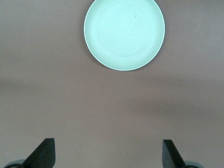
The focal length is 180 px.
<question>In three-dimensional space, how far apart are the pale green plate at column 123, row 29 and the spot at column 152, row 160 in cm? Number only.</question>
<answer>46.3</answer>
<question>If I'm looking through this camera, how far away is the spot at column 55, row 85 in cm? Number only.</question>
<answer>57.3</answer>
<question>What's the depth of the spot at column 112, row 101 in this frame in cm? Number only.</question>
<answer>58.7</answer>
